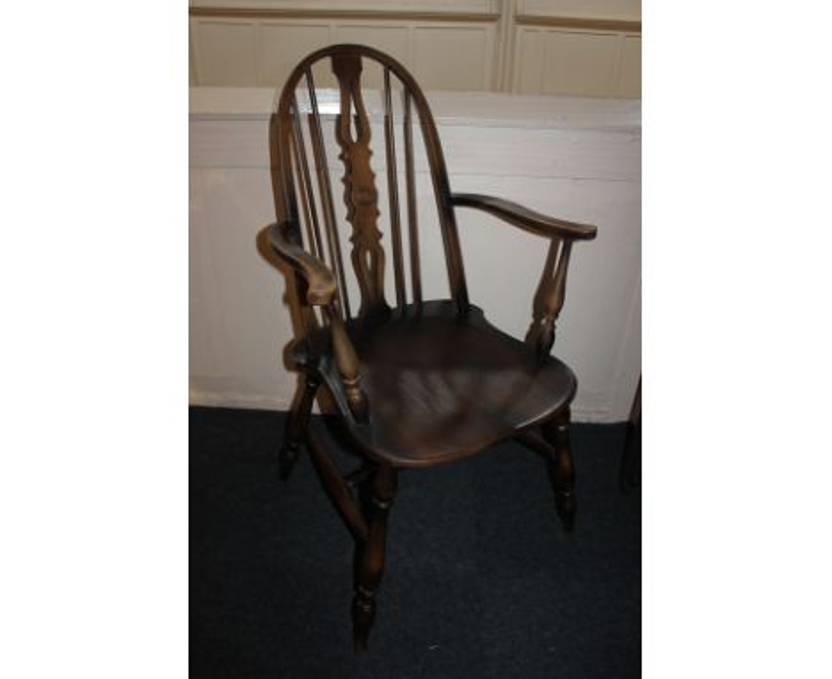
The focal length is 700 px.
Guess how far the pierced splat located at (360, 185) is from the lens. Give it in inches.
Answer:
Approx. 62.4 inches.
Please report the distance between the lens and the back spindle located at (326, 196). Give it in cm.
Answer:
Approx. 155.8 centimeters.
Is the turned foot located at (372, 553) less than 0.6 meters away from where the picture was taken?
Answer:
No.
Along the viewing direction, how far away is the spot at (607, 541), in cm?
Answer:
Approx. 175.4 centimeters.
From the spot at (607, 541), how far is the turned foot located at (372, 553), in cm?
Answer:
Approx. 68.8 centimeters.
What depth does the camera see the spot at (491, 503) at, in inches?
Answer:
Approx. 73.4 inches.
